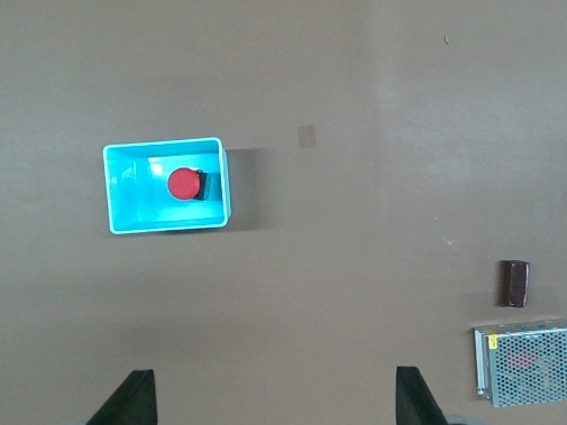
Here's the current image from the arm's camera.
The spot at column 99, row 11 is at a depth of 23.6 inches.
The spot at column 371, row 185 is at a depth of 23.3 inches.
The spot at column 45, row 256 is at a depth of 24.2 inches.
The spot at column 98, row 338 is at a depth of 24.3 inches.
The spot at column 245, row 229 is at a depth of 23.7 inches.
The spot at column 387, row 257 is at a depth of 23.4 inches.
